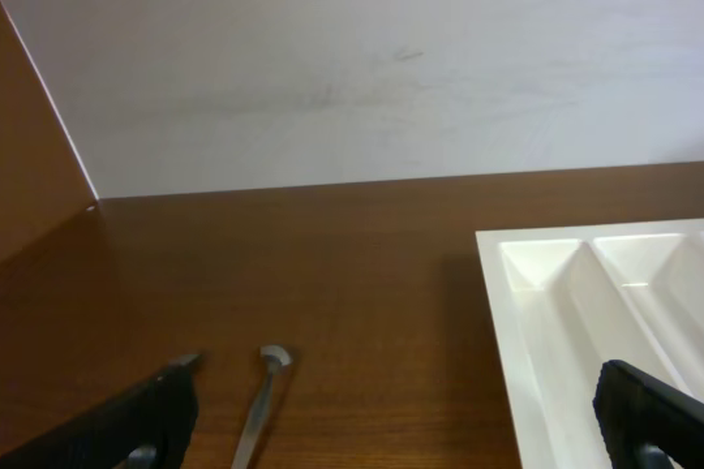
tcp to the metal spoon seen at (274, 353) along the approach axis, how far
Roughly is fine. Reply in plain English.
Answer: The forward distance from the fingertips along the approach axis to the metal spoon seen at (274, 353) is 0.19 m.
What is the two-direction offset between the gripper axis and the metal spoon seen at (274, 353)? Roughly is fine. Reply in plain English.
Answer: Aligning the claw with the metal spoon seen at (274, 353) in gripper coordinates takes 0.10 m left and 0.16 m down.
